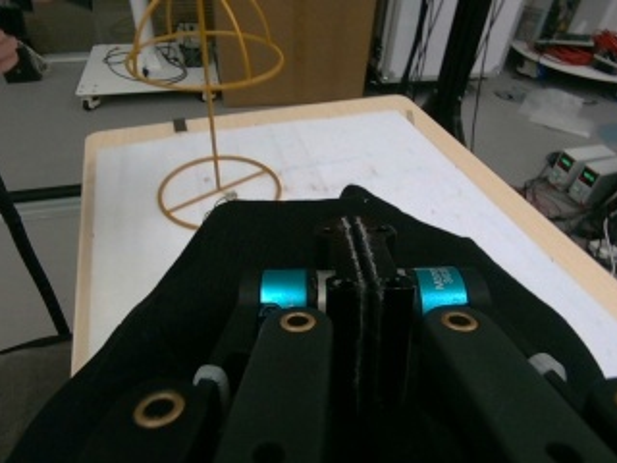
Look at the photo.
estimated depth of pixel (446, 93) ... 148.1 cm
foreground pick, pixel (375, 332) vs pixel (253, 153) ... pixel (375, 332)
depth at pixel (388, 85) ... 221.8 cm
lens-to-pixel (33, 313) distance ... 115.6 cm
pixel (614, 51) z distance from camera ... 236.0 cm
